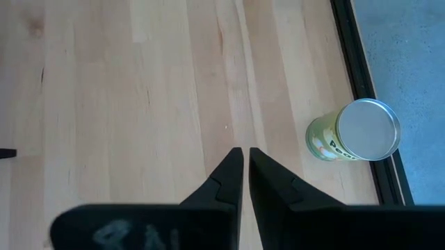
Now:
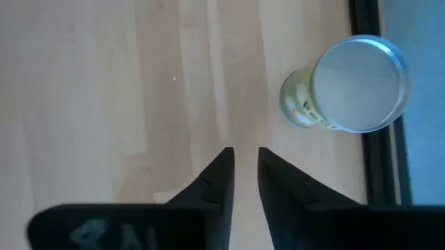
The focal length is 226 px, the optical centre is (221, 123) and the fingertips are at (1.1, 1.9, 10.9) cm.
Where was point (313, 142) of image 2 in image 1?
[335, 172]
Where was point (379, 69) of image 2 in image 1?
[379, 119]
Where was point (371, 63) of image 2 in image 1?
[374, 115]
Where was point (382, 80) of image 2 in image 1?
[382, 125]
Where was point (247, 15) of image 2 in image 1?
[277, 81]
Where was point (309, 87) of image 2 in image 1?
[334, 129]
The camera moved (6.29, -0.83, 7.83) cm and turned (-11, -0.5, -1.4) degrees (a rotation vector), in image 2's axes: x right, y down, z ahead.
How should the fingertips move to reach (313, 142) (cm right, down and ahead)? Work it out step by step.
Match in image 1: (335, 172)
Lens distortion: small
With the camera's turn undone = (335, 172) rotated by (11, 0.5, 1.4) degrees = (334, 131)
Disparity in x = 334 - 313 = 21 px
Pixels from centre = 334 - 221 = 113 px
Depth = (focal length * move right - pixels from centre * move ahead) / disparity = (226 * 6.29 - 113 * 7.83) / 21 = (1421.54 - 884.79) / 21 = 536.75 / 21 = 25.6 cm
Right of the camera = (x - centre x) * depth / focal length = (313 - 221) * 25.6 / 226 = 10.4 cm
Down from the camera = (y - centre y) * depth / focal length = (142 - 123) * 25.6 / 226 = 2.2 cm
Offset = (right, down, depth) - fingertips = (10.4, 2.2, 25.6) - (1.1, 1.9, 10.9) = (9.3, 0.3, 14.7) cm
Between the fingers? no
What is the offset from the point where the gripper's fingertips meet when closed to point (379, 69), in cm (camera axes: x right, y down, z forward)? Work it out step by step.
Match in image 1: (379, 119)
Lens distortion: small
With the camera's turn undone = (379, 119) rotated by (11, 0.5, 1.4) degrees = (386, 79)
Disparity in y = 79 - 69 = 10 px
Pixels from centre = 79 - 123 = -44 px
Depth = (focal length * move down - pixels from centre * move ahead) / disparity = (226 * (-0.83) - (-44) * 7.83) / 10 = (-187.58 - (-344.52)) / 10 = 156.94 / 10 = 15.7 cm
Right of the camera = (x - centre x) * depth / focal length = (379 - 221) * 15.7 / 226 = 11.0 cm
Down from the camera = (y - centre y) * depth / focal length = (69 - 123) * 15.7 / 226 = -3.8 cm
Offset = (right, down, depth) - fingertips = (11.0, -3.8, 15.7) - (1.1, 1.9, 10.9) = (9.9, -5.7, 4.8) cm
Between the fingers? no
